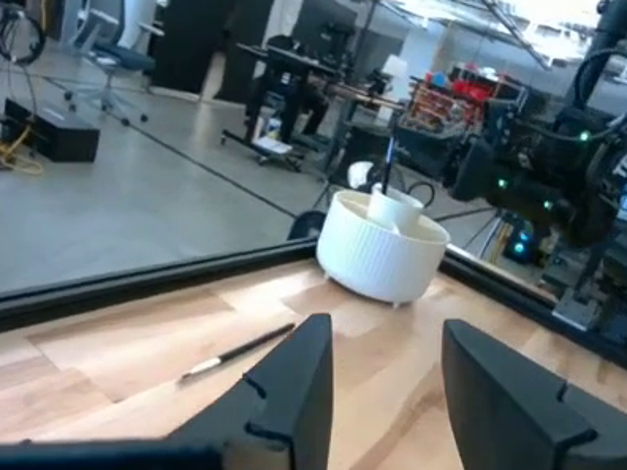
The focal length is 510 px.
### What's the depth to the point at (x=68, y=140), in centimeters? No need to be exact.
Roughly 275cm from the viewpoint.

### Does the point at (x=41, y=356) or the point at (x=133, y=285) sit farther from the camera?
My answer is the point at (x=133, y=285).

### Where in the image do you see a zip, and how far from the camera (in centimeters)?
No zip in view, so I can't say.

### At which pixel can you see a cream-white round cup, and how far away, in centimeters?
(x=379, y=246), 46cm

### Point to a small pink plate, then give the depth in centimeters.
I don't see any small pink plate in this image.

